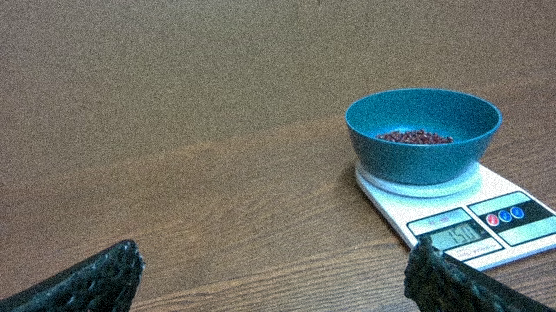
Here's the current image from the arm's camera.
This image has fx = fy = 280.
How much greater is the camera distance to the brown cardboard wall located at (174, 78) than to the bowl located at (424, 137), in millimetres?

163 millimeters

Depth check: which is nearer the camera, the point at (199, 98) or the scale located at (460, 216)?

The scale located at (460, 216)

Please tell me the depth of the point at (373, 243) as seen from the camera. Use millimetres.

305 millimeters

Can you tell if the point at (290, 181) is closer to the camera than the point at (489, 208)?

Nope

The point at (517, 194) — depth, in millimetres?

306 millimeters

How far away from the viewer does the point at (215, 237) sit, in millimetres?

351 millimeters

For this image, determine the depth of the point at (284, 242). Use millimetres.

326 millimeters

